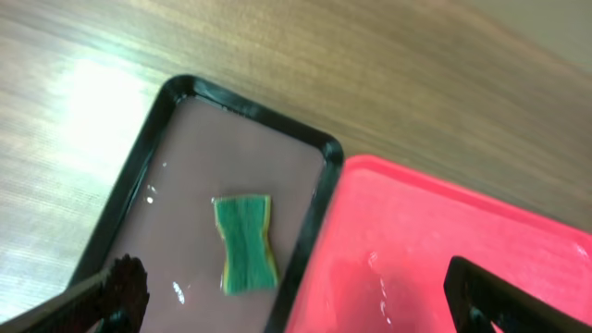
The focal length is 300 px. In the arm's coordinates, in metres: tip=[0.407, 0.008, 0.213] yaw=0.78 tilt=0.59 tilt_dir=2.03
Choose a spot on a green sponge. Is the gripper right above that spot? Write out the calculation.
Green sponge: at (246, 242)
Where the gripper would land: (253, 223)
Gap right in the image ≈ -0.006 m
Gap up in the image ≈ -0.019 m
Image right, in the arm's axes = (cos(yaw), sin(yaw)) = (cos(0.78), sin(0.78)) = (0.711, 0.703)
Image up, in the arm's axes = (-sin(yaw), cos(yaw)) = (-0.703, 0.711)
Move = gap right × image right + gap up × image up = -0.006 × (0.711, 0.703) + (-0.019) × (-0.703, 0.711) = (0.009, -0.018) m
New position = tip + move = (0.407, 0.008) + (0.009, -0.018) = (0.416, -0.010) m
Length of the move = √(0.009² + (-0.018)²) = 0.02012 m
Lined up (within 0.02 m)? 0.02012 ≥ 0.02, so no
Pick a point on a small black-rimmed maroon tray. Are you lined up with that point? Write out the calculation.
Small black-rimmed maroon tray: at (185, 147)
Where the gripper would land: (253, 223)
Gap right in the image ≈ -0.070 m
Gap up in the image ≈ 0.074 m
Image right, in the arm's axes = (cos(yaw), sin(yaw)) = (cos(0.78), sin(0.78)) = (0.711, 0.703)
Image up, in the arm's axes = (-sin(yaw), cos(yaw)) = (-0.703, 0.711)
Move = gap right × image right + gap up × image up = -0.070 × (0.711, 0.703) + 0.074 × (-0.703, 0.711) = (-0.102, 0.003) m
New position = tip + move = (0.407, 0.008) + (-0.102, 0.003) = (0.305, 0.011) m
Length of the move = √((-0.102)² + 0.003²) = 0.102 m
Lined up (within 0.02 m)? 0.102 ≥ 0.02, so no
